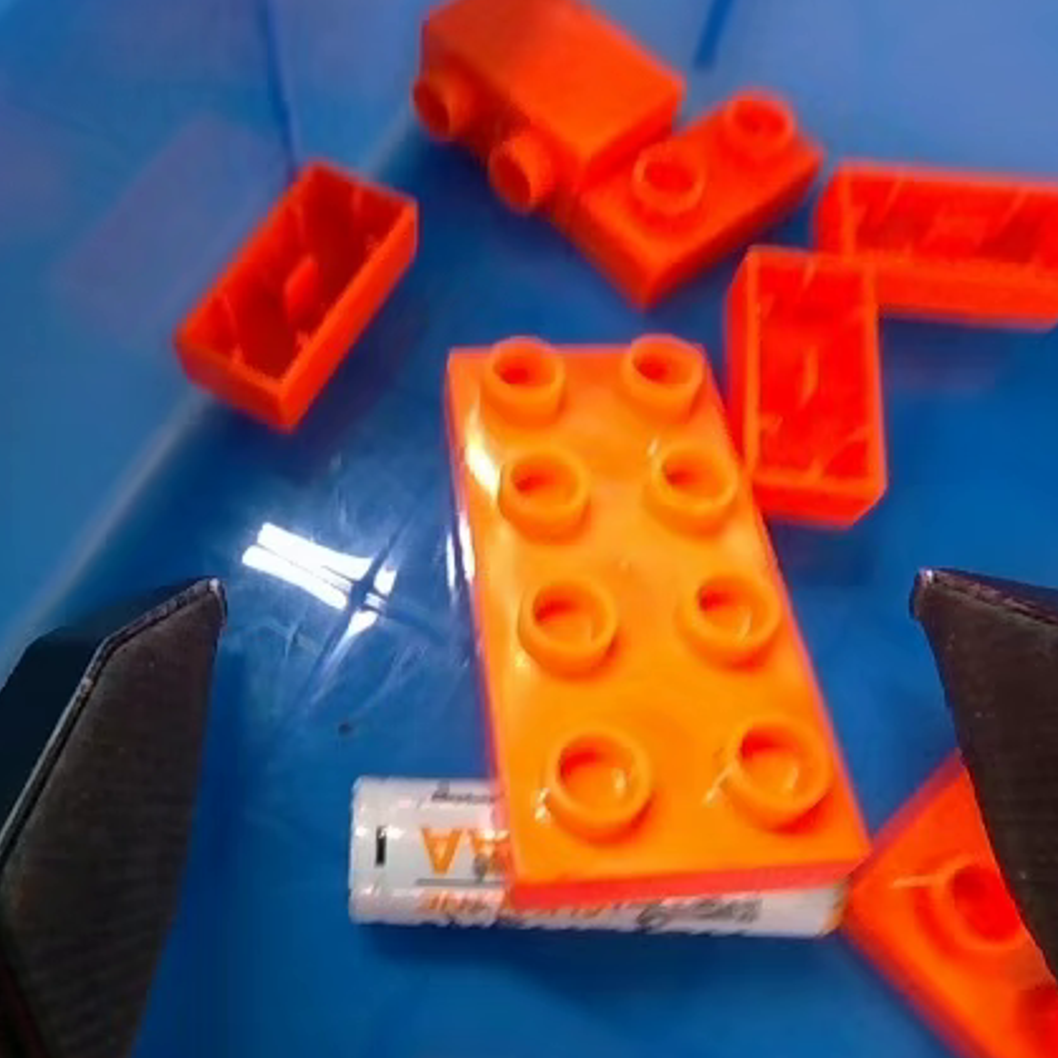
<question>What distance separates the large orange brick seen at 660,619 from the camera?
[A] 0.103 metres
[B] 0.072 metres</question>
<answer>A</answer>
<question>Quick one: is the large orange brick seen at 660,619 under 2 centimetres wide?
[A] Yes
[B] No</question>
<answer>B</answer>
